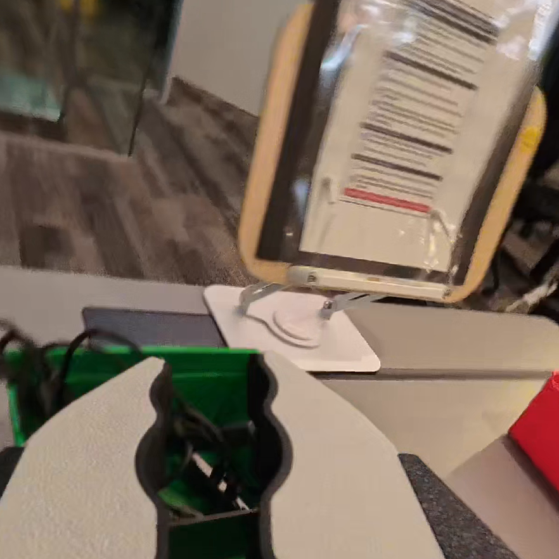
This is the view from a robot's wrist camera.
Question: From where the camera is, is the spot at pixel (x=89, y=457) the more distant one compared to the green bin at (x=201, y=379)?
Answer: Nope

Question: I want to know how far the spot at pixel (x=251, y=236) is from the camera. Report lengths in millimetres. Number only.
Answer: 498

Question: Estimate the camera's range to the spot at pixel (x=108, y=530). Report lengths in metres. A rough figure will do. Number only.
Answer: 0.07

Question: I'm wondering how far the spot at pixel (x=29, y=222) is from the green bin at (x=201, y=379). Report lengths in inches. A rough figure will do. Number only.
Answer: 74

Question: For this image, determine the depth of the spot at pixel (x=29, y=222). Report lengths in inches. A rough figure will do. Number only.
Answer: 80

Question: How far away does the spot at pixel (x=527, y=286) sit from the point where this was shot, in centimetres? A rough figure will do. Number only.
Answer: 350

